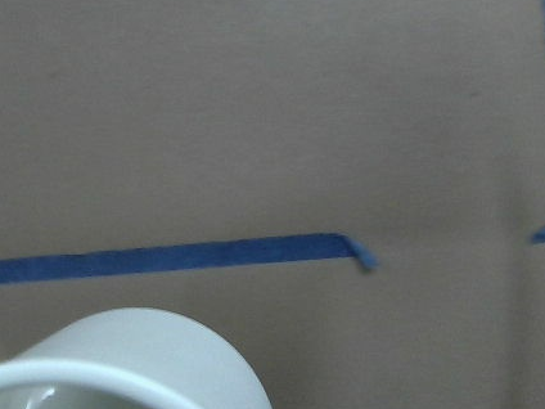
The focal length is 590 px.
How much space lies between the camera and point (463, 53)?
0.22 meters

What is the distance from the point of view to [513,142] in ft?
0.74

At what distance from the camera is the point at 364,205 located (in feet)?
0.74

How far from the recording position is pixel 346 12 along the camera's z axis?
0.727 feet

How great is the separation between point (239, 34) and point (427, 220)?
0.10 meters

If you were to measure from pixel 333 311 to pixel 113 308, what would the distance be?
0.08 meters

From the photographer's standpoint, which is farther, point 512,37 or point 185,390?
point 512,37

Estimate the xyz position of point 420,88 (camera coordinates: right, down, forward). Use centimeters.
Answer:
(5.5, -4.3, 22.3)

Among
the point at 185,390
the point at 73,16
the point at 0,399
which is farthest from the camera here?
the point at 73,16

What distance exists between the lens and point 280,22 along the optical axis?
0.727 ft

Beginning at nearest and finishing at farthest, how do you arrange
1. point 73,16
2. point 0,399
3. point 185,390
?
point 185,390
point 0,399
point 73,16

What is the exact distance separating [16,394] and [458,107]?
7.06 inches

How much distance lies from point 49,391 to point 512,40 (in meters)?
0.20

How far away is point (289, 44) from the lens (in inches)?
8.75

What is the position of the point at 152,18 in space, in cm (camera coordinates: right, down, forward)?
(-4.6, -7.1, 22.1)

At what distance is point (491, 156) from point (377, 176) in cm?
4.2

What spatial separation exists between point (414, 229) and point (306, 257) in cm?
4.1

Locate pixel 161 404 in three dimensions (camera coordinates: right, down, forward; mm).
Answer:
(-27, 48, 144)

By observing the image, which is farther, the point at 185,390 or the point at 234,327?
the point at 234,327

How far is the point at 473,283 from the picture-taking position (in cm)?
22.7

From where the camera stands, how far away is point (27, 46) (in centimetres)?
22.1

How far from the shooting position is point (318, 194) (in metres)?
0.23
